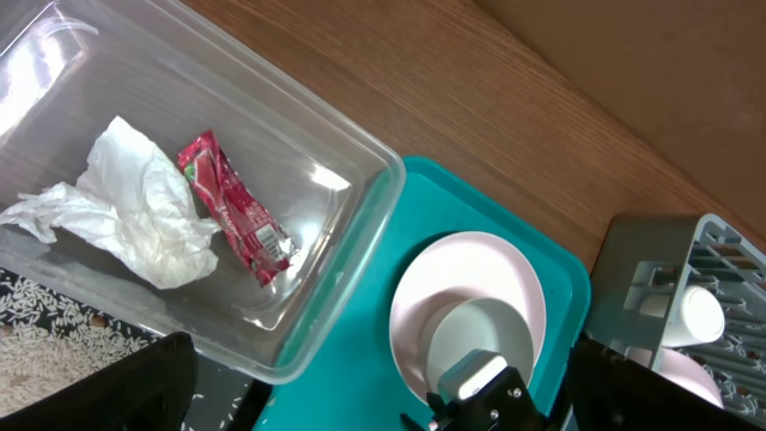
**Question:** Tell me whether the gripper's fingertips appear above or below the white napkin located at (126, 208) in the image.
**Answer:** below

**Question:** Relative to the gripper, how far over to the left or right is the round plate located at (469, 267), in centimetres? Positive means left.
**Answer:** -9.1

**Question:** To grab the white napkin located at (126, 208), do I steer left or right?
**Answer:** left

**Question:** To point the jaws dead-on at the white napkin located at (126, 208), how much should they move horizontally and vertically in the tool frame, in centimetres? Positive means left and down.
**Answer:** 19.1, 4.8

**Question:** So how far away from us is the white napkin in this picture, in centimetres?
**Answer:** 28.5

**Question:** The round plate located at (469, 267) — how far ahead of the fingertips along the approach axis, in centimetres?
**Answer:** 28.2

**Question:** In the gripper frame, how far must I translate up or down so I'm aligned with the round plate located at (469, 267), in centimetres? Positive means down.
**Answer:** 16.1

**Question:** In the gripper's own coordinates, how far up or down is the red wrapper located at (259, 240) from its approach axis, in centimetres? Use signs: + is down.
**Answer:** 8.6

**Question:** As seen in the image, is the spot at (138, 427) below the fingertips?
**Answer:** yes

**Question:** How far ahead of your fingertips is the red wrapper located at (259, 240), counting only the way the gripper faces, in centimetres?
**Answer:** 20.9

